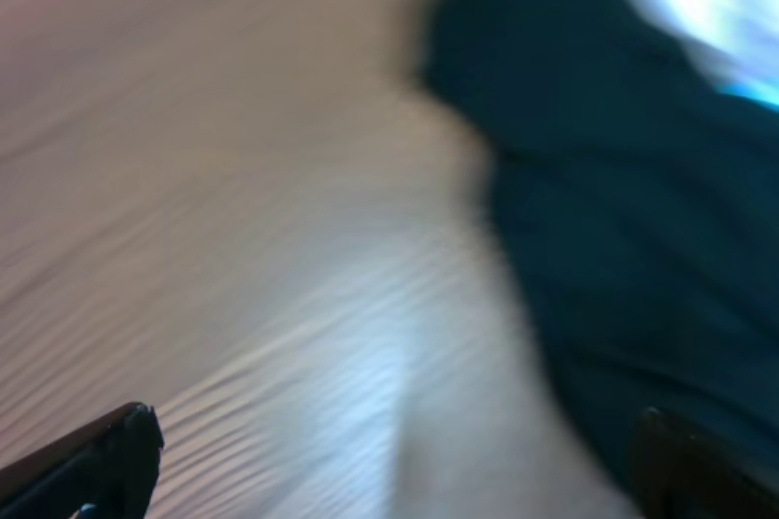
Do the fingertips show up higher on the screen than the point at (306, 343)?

no

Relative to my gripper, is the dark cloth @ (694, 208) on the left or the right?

right

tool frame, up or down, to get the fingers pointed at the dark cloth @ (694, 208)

down

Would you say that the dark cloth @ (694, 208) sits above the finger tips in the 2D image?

yes

